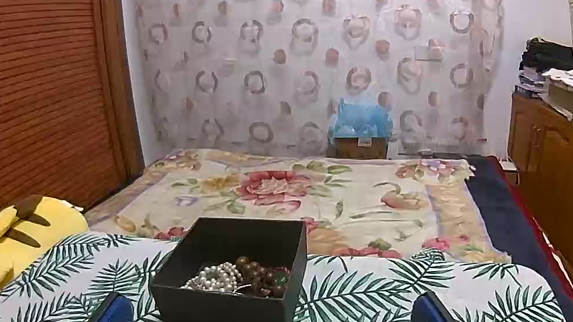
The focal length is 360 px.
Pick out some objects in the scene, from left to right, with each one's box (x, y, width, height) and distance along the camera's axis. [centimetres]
- floral blanket: [87, 149, 422, 113], 109.7 cm
- pearl bracelet: [184, 262, 59, 31], 36.8 cm
- blue plastic bag: [329, 99, 63, 41], 205.3 cm
- wooden cabinet: [508, 104, 28, 76], 170.3 cm

